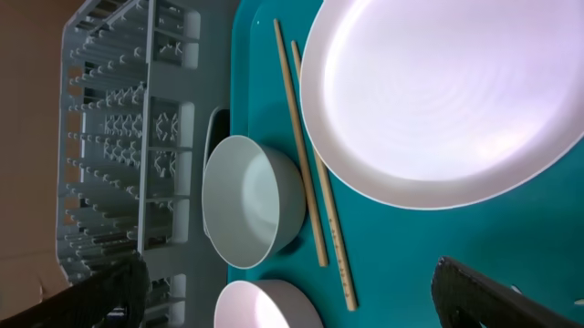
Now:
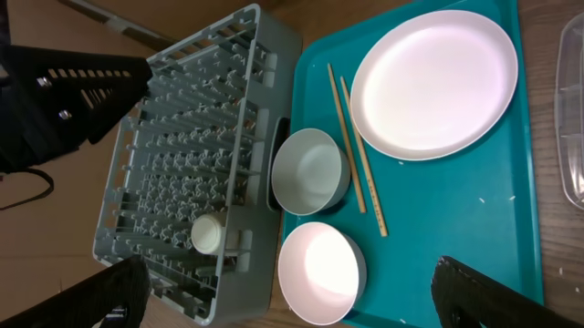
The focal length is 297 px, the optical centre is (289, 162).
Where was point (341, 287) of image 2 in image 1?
out of view
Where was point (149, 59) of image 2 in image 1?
[70, 21]
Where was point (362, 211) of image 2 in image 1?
[322, 265]
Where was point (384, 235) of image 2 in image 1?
[351, 309]
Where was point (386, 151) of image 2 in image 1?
[351, 181]
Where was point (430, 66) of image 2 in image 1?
[431, 22]
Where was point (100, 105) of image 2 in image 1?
moved
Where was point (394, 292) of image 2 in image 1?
out of view
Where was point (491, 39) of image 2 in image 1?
out of view
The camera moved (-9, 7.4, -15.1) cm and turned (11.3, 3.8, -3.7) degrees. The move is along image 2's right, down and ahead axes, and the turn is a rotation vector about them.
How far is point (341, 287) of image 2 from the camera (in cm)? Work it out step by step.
In image 1: out of view, so can't triangulate
Depth by eye ≈ 38.4 cm
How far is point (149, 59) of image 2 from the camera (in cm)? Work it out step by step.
In image 1: (70, 21)
Lens distortion: small
Without the rotation = (70, 21) rotated by (-11.3, -3.8, 3.7) degrees = (64, 69)
Shift in x = 64 − 149 = -85 px
Pixels from centre = 64 − 289 = -225 px
Depth = (focal length × move right − pixels from centre × move ahead) / shift = (297 × (-9) − (-225) × (-15.1)) / (-85) = (-2673 − 3397.5) / (-85) = -6070.5 / (-85) = 71.4 cm
